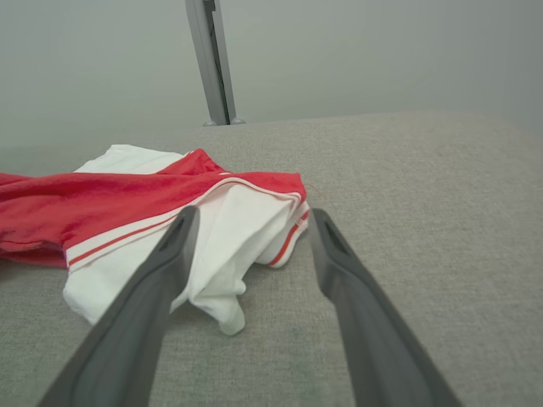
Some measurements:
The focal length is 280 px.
**Question:** camera-to-surface at [363, 98] minus camera-to-surface at [45, 258], in mm? Return JSON.
**Answer:** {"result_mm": 443}

**Question:** What is the depth value of the surface at [537, 351], in mm? Return JSON.
**Answer:** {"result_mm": 143}

**Question:** The surface at [41, 373] is it farther from camera than the surface at [274, 147]? Return JSON.
**Answer:** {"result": false}

**Question:** At what distance from the camera does the surface at [531, 187] appear, in mm? Return JSON.
**Answer:** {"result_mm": 236}

